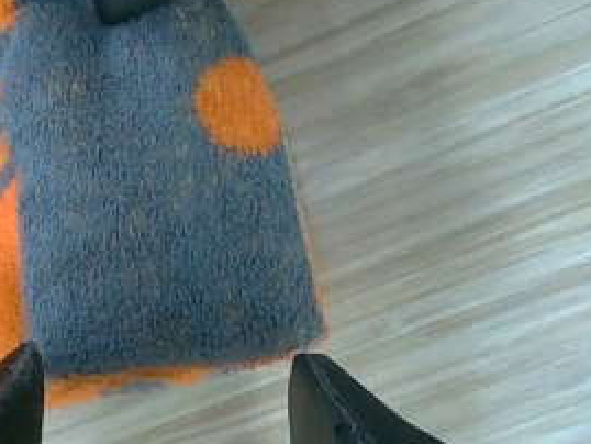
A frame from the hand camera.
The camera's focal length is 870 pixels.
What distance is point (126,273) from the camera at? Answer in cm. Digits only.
14.9
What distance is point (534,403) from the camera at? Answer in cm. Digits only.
18.8
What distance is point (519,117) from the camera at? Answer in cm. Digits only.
19.2
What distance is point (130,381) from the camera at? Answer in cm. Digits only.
16.0
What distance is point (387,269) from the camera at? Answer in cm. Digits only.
19.1
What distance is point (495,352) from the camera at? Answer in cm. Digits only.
18.9
